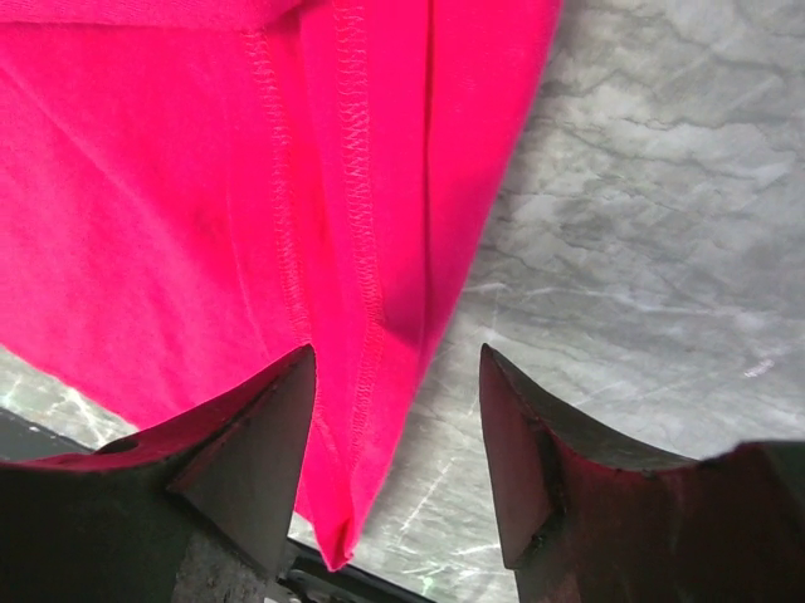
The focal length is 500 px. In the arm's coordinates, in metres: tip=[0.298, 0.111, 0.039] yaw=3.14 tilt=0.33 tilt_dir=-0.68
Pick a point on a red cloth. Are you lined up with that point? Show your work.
Red cloth: pixel (242, 181)
Going straight down, the gripper lands at: (410, 322)
Error right in the image ≈ -0.056 m
Error up in the image ≈ 0.041 m
Image right, in the arm's axes = (cos(yaw), sin(yaw)) = (cos(3.14), sin(3.14)) = (-1.000, 0.002)
Image up, in the arm's axes = (-sin(yaw), cos(yaw)) = (-0.002, -1.000)
Move = error right * image right + error up * image up = -0.056 * (-1.000, 0.002) + 0.041 * (-0.002, -1.000) = (0.056, -0.041) m
Goal = tip + move = (0.298, 0.111) + (0.056, -0.041) = (0.354, 0.070) m
Length of the move = sqrt(0.056^2 + (-0.041)^2) = 0.069 m
Lined up (within 0.02 m)? 0.069 >= 0.02, so no
